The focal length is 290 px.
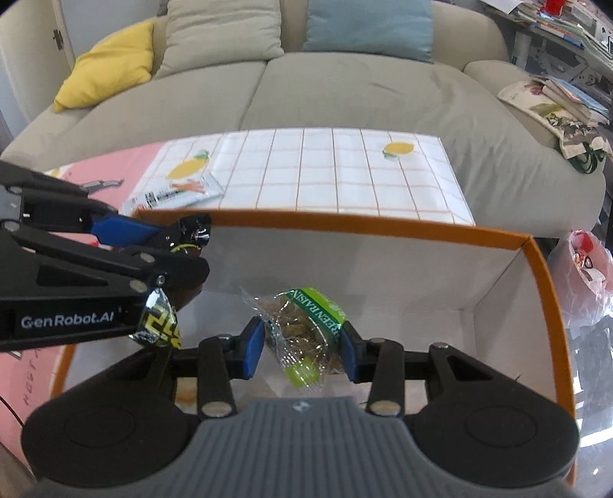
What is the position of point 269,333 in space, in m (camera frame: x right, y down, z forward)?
(-0.016, 0.036, 0.135)

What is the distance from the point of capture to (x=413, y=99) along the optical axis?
0.51m

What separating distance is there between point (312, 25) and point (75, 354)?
1.06 metres

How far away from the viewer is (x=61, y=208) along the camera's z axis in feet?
0.34

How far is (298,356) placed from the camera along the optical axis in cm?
12.7

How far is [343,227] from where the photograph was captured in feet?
0.58

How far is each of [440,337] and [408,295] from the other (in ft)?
0.17

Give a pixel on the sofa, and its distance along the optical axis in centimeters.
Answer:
(344, 96), 52.6 centimeters

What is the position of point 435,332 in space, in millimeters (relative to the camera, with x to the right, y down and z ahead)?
(119, 66, 232)

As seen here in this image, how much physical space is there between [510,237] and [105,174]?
1.978 ft

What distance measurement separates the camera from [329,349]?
12.6cm

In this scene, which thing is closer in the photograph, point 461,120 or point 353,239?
point 353,239

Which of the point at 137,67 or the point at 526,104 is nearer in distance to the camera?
the point at 526,104

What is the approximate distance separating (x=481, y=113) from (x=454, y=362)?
665 millimetres

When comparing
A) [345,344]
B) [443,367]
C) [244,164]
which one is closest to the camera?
[443,367]

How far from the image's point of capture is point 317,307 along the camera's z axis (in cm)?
13.9

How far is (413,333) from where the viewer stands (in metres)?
0.23

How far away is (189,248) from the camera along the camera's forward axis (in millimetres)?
146
